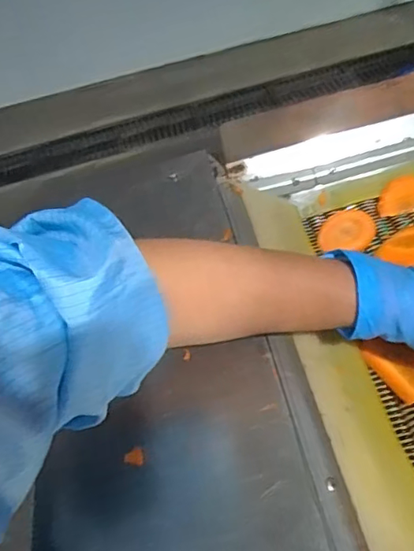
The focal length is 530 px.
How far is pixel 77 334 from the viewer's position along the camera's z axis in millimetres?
272

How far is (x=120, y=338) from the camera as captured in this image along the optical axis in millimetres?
296

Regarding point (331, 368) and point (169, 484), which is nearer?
point (169, 484)

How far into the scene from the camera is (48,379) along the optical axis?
26.6 centimetres

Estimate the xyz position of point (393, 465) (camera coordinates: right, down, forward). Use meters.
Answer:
(0.128, 0.129, 0.361)

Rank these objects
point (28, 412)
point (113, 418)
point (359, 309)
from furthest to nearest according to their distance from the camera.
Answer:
point (113, 418), point (359, 309), point (28, 412)

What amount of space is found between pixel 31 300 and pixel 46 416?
0.06 m

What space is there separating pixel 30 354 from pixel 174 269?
11.8 centimetres

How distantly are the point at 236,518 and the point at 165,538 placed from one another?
0.148ft

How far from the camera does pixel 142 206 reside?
54.5cm

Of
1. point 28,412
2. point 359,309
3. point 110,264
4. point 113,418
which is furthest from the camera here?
point 113,418

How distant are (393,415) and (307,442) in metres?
0.09

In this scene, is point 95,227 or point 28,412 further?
point 95,227

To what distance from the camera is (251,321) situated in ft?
1.20

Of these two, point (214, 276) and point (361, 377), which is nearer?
point (214, 276)

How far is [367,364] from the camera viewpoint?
430 mm

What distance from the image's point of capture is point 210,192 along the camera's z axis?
1.769 ft

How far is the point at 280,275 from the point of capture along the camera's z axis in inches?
13.88

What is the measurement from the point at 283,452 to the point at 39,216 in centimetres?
21.6

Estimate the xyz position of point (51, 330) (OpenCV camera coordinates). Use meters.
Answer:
(-0.073, 0.025, 0.270)

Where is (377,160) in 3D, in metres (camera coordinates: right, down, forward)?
(0.186, -0.126, 0.550)

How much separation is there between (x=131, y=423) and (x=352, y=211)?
0.992ft

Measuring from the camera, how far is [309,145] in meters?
0.56
